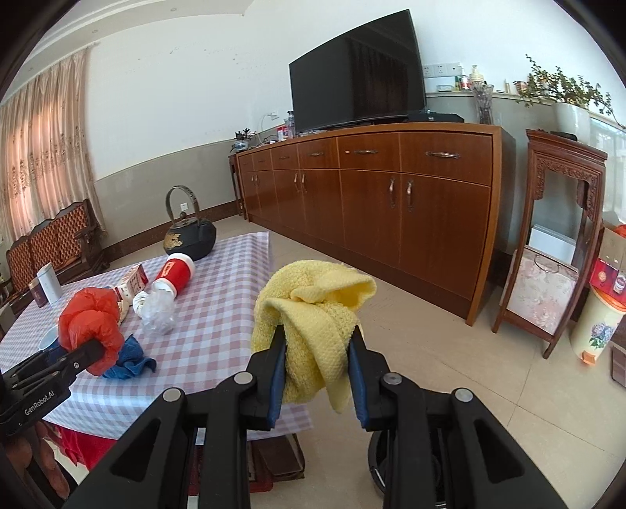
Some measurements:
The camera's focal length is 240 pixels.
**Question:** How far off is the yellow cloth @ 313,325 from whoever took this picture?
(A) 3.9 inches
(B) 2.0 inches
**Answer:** A

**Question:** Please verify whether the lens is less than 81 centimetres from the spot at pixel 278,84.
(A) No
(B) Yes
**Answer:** A

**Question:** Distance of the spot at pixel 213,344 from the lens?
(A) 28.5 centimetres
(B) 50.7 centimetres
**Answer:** A

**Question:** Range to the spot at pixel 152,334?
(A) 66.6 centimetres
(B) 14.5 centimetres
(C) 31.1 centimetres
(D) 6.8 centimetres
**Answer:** C

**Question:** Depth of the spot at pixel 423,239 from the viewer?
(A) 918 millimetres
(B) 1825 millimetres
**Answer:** A

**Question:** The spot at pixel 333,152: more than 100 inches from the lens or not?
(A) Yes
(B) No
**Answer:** B

